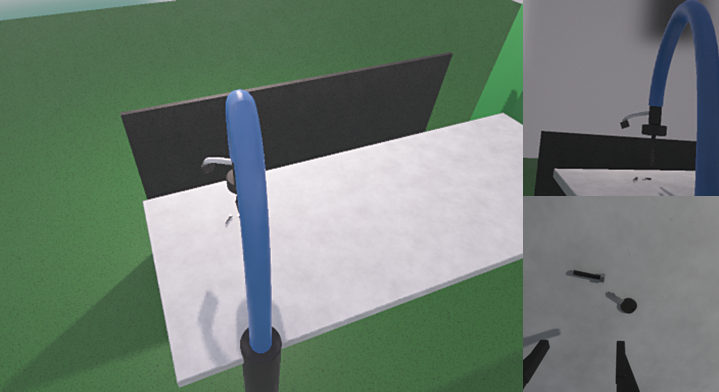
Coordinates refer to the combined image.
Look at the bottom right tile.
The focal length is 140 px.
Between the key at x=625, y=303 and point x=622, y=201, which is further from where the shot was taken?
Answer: key at x=625, y=303
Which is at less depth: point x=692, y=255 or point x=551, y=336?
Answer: point x=692, y=255
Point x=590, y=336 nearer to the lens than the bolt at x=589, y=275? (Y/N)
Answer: N
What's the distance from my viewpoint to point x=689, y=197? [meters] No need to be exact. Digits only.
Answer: 0.14
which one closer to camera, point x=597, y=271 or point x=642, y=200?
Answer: point x=642, y=200
